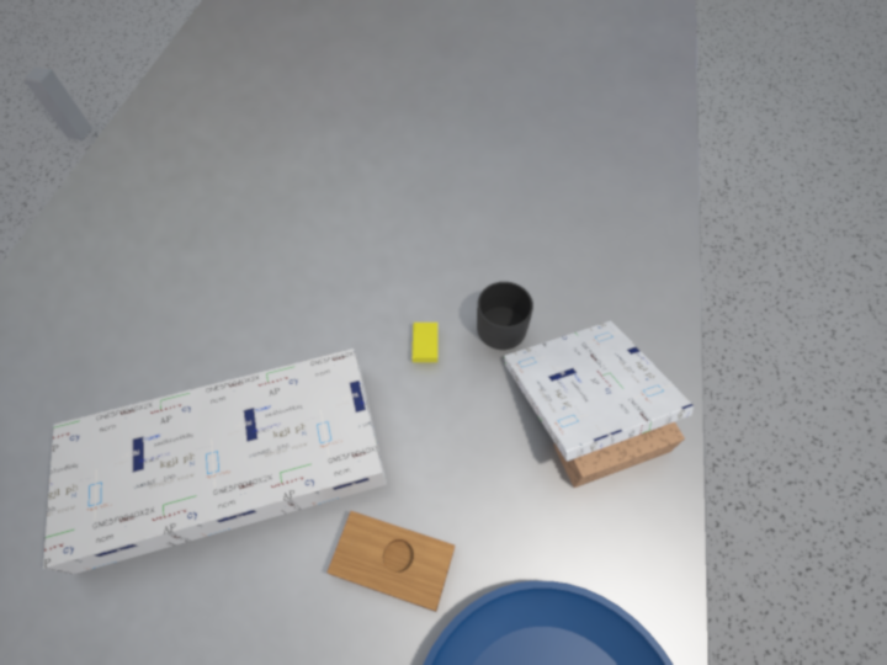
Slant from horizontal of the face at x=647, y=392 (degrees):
22°
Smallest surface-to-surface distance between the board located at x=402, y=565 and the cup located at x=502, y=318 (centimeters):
16 cm
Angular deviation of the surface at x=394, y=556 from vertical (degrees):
90°
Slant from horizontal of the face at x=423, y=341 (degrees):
0°
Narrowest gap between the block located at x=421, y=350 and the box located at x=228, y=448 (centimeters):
4 cm
